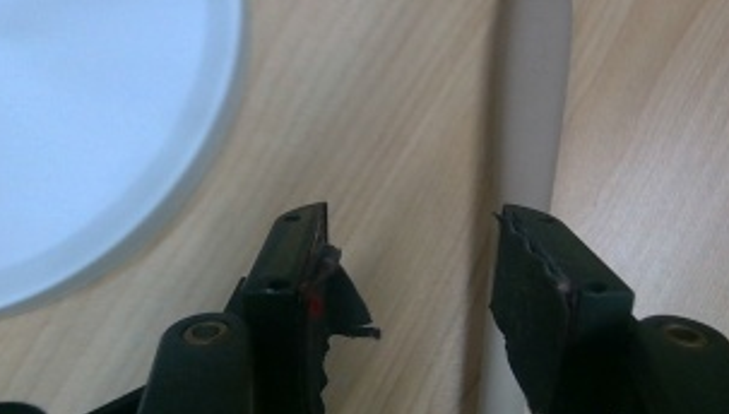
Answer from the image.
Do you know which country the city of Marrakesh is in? Marrakesh is in Morocco.
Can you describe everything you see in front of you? I see a light wood-grain surface with a pale bluish, round-edged object in the upper left and a long greyish strip or bar running up the right side. My two dark gripper fingers reach in from the bottom, and they look worn, with a ragged dark flap sticking out from the left one.
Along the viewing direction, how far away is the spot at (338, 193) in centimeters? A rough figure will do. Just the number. 18
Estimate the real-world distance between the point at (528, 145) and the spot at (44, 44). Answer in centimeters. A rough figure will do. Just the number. 17
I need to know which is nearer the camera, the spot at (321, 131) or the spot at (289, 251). spot at (289, 251)
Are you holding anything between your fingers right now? No, my fingers are open and there is nothing gripped between them.
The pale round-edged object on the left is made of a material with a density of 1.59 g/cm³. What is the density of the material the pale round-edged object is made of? 1.59 g/cm³
